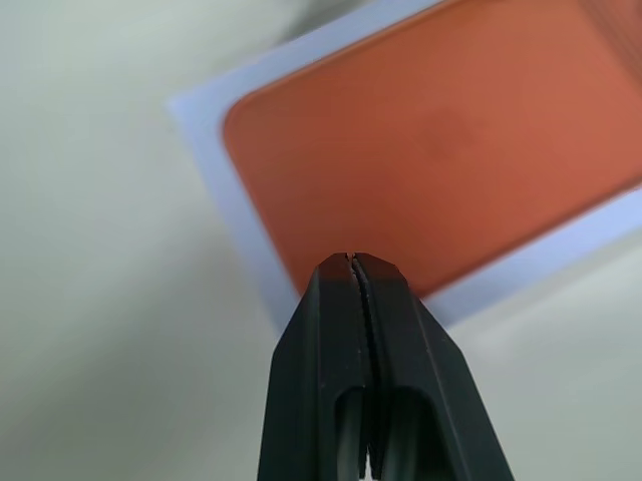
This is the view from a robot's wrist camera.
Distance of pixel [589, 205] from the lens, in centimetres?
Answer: 10.3
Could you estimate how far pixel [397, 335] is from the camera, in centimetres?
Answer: 6.5
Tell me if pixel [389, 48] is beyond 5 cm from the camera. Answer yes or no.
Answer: Yes
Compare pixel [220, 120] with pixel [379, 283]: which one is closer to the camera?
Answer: pixel [379, 283]
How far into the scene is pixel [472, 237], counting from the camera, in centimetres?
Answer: 10.0
